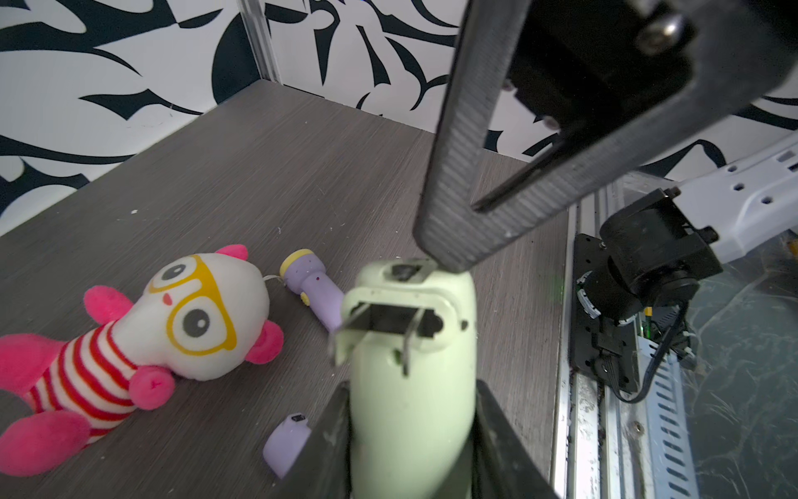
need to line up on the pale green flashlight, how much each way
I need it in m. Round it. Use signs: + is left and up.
[+0.00, +0.03]
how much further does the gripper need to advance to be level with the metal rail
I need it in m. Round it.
0.14
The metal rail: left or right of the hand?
right
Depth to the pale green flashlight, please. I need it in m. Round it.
0.07
